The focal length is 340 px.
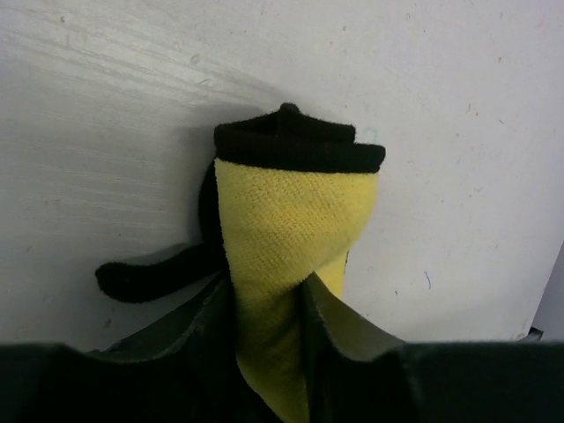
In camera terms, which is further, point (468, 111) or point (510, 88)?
point (510, 88)

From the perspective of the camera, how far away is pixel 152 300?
12.9cm

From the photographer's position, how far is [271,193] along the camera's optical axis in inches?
4.21

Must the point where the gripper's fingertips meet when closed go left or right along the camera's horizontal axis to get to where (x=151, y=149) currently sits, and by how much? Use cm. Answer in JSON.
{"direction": "left", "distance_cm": 3.8}

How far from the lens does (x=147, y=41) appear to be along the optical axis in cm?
10.5

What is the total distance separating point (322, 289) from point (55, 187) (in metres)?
0.088

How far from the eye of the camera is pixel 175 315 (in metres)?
0.092

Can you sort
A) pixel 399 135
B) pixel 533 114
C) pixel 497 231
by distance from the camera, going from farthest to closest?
pixel 497 231 → pixel 533 114 → pixel 399 135

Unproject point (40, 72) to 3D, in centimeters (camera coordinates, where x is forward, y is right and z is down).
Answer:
(9.1, -6.7, -3.8)

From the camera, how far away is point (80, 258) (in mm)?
111

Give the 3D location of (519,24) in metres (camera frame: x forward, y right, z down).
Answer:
(0.253, 0.173, -0.142)

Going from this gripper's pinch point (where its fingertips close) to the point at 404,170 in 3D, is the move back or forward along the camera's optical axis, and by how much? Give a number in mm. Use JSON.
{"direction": "forward", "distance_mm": 64}

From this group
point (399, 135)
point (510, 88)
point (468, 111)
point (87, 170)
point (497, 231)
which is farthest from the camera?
point (497, 231)

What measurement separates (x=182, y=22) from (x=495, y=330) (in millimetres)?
509

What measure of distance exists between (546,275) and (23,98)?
68.4 cm

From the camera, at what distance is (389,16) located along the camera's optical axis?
0.167 m

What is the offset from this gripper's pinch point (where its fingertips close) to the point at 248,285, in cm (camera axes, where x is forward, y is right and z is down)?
(-3.0, -0.5, 0.0)

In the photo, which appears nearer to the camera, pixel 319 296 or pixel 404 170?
pixel 319 296

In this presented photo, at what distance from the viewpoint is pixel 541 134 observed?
0.351 metres

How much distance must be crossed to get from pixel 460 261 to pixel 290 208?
10.12 inches

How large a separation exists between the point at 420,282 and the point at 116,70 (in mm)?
249

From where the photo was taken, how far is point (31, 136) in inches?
3.70

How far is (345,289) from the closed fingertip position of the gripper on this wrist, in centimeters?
7.7

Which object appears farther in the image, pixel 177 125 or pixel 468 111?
pixel 468 111

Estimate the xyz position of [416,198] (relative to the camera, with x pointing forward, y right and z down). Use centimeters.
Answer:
(23.1, 8.7, -1.1)

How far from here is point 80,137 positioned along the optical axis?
0.332ft

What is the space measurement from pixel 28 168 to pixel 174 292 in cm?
6.5
